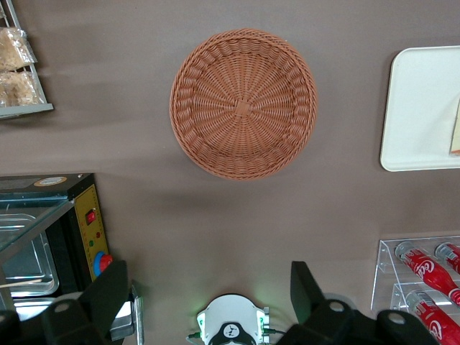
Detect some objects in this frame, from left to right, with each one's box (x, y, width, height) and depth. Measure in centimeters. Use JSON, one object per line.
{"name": "bagged bread", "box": [0, 72, 44, 34], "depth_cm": 55.2}
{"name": "silver metal tray", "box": [0, 213, 58, 85], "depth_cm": 61.1}
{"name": "black toaster oven", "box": [0, 174, 112, 142], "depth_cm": 56.8}
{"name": "round wicker basket", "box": [170, 29, 147, 151], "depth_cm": 59.3}
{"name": "clear plastic bin", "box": [371, 236, 89, 88], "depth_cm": 76.0}
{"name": "white rectangular tray", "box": [380, 46, 80, 125], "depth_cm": 60.9}
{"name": "red cola bottle", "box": [395, 242, 65, 63], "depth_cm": 65.2}
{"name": "red cola bottle", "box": [406, 290, 54, 55], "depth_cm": 59.3}

